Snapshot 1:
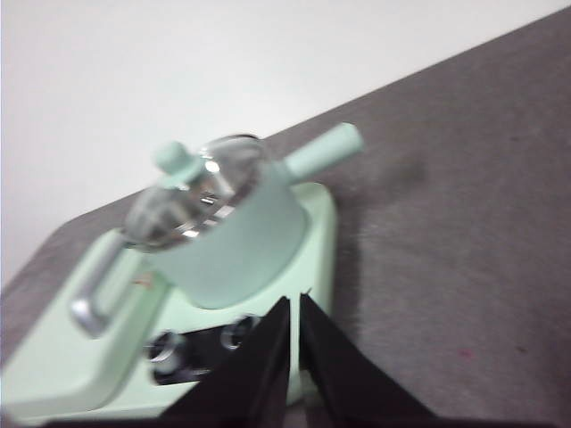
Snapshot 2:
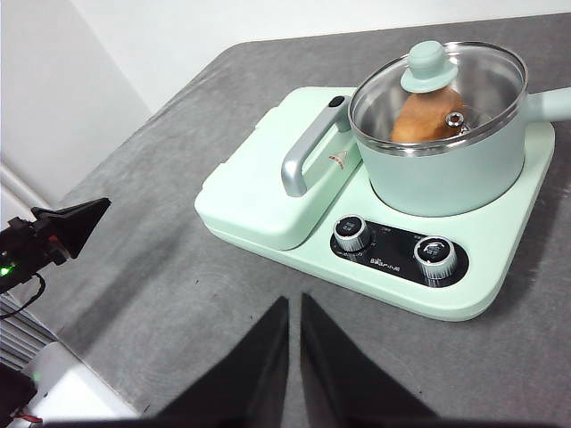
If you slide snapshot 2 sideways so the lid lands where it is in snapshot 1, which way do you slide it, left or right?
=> left
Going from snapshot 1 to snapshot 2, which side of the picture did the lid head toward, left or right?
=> right
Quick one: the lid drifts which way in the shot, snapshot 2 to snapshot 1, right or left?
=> left
